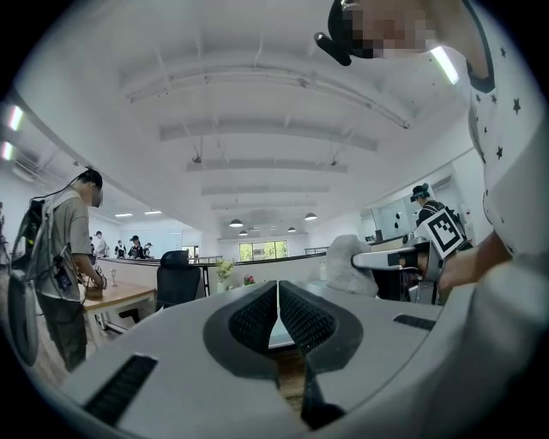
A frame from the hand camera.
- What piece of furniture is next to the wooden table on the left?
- A black office chair is next to the wooden table.
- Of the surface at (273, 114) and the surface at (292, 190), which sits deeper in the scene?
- the surface at (292, 190)
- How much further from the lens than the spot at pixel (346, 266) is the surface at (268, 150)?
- 10.1 ft
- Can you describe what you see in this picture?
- A fisheye view past dark gripper jaws shows a large white room where several people, some wearing caps and backpacks, stand around tables and desks.
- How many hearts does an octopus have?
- An octopus has three hearts.
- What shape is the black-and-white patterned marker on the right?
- Square
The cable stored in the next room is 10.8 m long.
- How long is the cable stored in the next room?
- The cable stored in the next room is 10.8 m long.
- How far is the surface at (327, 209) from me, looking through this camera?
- 19.5 ft
